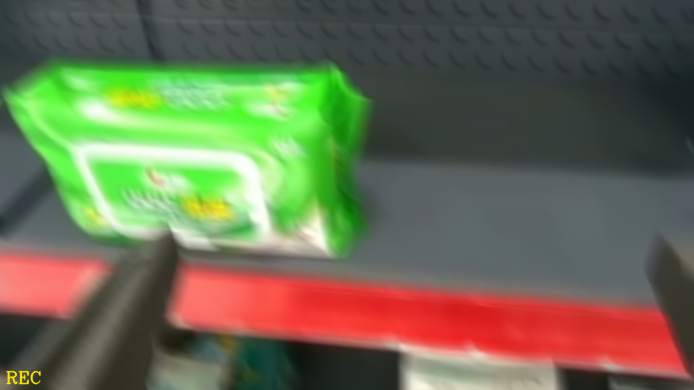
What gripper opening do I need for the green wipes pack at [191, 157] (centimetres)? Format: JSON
{"value_cm": 10.9}
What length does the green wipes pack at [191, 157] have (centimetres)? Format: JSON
{"value_cm": 19.3}
